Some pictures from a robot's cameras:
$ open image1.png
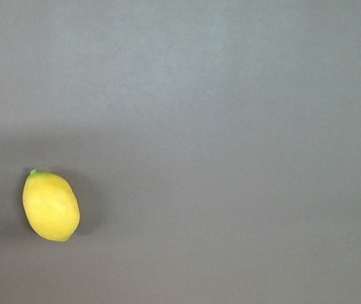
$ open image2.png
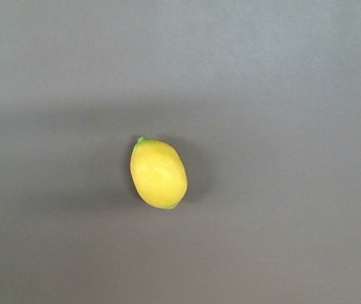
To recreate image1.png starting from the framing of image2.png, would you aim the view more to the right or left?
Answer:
right
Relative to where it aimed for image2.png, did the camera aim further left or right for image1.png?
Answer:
right
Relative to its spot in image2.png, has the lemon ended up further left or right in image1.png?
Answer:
left
